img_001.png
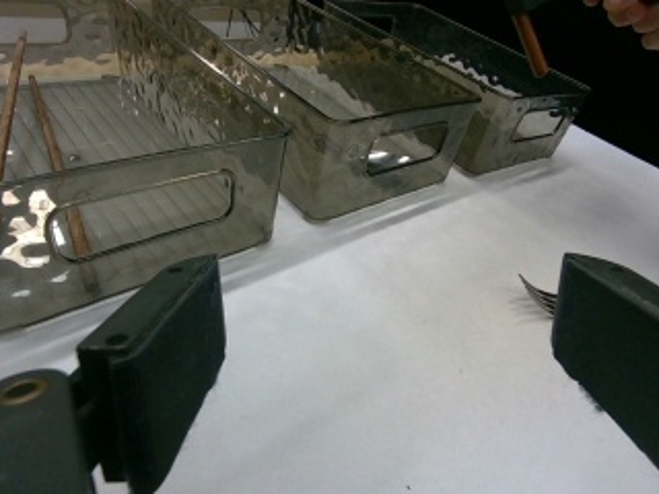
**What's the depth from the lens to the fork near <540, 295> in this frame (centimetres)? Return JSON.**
{"value_cm": 28.7}

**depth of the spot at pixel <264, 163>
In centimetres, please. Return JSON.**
{"value_cm": 23.5}

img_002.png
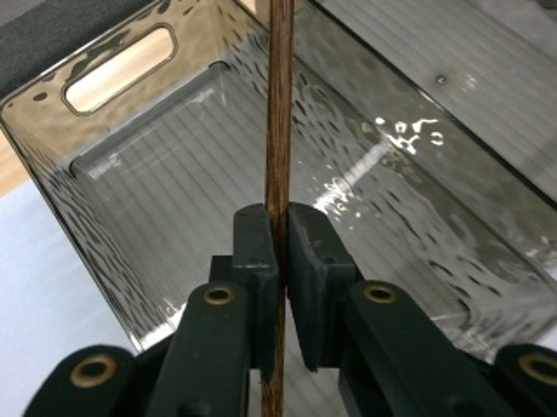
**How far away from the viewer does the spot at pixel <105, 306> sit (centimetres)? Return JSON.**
{"value_cm": 23.6}

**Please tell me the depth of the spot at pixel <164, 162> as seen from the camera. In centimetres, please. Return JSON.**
{"value_cm": 26.9}

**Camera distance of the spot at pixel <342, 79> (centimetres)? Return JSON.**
{"value_cm": 24.7}

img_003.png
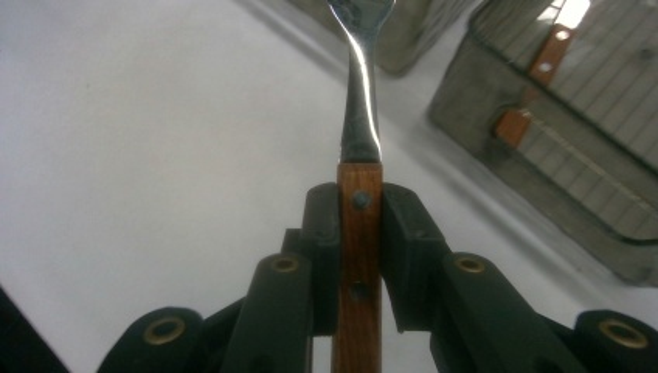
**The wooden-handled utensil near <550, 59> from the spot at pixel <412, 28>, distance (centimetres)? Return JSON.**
{"value_cm": 9.8}

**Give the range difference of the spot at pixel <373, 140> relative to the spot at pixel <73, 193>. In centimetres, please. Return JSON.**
{"value_cm": -11.0}

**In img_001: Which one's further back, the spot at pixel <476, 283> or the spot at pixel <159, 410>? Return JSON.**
{"value": "spot at pixel <476, 283>"}

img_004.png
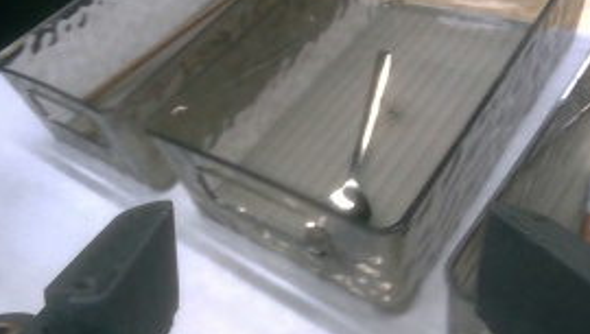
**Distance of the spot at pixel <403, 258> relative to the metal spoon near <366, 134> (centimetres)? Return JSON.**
{"value_cm": 13.9}

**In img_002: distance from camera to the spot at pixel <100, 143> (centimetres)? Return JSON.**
{"value_cm": 27.4}

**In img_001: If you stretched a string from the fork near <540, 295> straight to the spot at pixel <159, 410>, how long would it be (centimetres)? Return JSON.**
{"value_cm": 27.3}

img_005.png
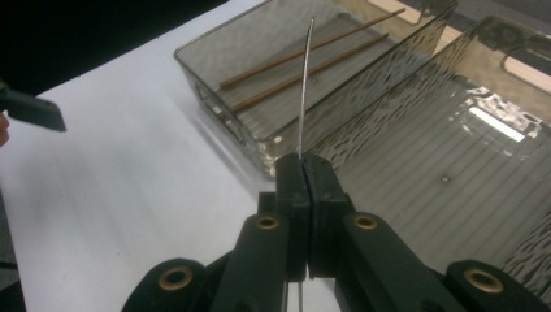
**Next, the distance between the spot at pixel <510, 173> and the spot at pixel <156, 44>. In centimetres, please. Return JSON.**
{"value_cm": 46.6}

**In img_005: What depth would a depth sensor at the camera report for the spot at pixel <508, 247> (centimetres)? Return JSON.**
{"value_cm": 23.4}

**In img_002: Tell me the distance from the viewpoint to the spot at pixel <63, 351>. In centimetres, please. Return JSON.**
{"value_cm": 22.5}

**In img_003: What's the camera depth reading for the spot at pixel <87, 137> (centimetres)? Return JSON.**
{"value_cm": 21.0}

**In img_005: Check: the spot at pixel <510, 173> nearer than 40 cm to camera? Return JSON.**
{"value": true}

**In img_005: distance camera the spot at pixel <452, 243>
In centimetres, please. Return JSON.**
{"value_cm": 24.0}

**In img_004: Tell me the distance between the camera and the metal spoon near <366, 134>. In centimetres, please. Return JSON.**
{"value_cm": 32.2}

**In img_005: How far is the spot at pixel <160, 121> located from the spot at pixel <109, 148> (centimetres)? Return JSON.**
{"value_cm": 6.5}

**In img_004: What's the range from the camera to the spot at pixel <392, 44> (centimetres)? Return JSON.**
{"value_cm": 38.2}

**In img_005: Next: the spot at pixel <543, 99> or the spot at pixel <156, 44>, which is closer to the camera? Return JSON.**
{"value": "spot at pixel <543, 99>"}

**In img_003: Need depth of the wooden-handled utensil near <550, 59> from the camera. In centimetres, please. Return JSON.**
{"value_cm": 20.3}

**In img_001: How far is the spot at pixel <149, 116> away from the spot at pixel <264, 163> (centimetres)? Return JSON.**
{"value_cm": 18.6}

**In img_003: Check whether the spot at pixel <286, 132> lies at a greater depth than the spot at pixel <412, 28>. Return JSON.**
{"value": true}

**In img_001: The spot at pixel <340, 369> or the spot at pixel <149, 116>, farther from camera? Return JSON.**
{"value": "spot at pixel <149, 116>"}

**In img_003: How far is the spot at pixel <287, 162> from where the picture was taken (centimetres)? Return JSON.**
{"value_cm": 20.3}

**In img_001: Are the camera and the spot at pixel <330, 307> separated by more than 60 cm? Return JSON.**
{"value": false}

